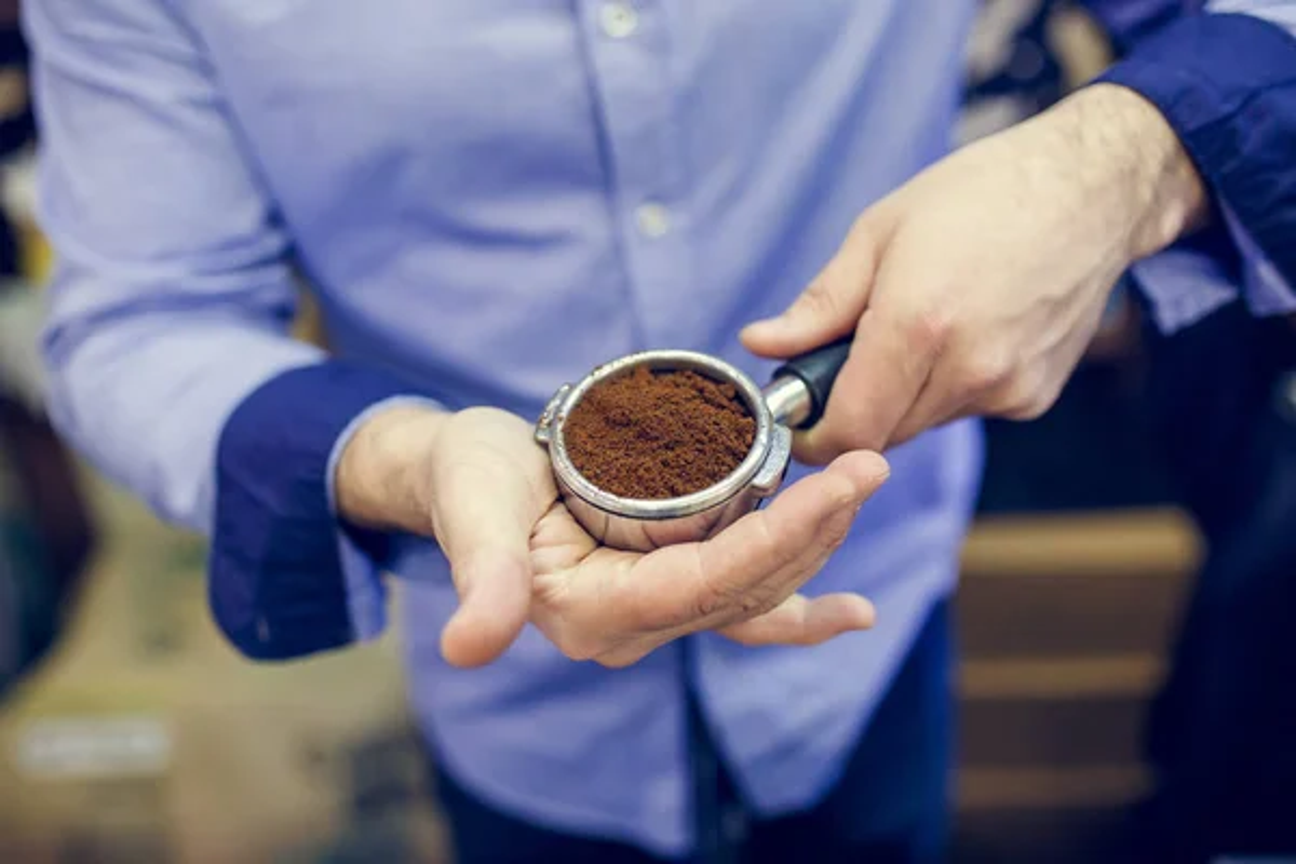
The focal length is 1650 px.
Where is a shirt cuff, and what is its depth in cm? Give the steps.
Pixel: (294, 517)
Opposite edges: (284, 657), (307, 366)
Span in pixels = sqrt((307 - 284)^2 + (657 - 366)^2) = 292 px
Actual span ≈ 9.3 cm
Depth = focal length * actual span / span in pixels = 1650 * 9.3 / 292 = 52.6 cm
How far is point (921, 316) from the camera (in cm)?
47.5
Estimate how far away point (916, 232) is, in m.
0.48
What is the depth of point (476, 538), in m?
0.43
